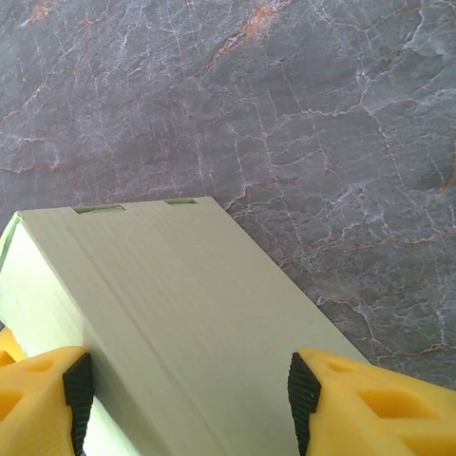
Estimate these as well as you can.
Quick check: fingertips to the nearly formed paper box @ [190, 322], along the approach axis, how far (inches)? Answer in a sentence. Ignoring sideways offset, the nearly formed paper box @ [190, 322] is ahead of the fingertips along the gripper's axis by 0.6 in.
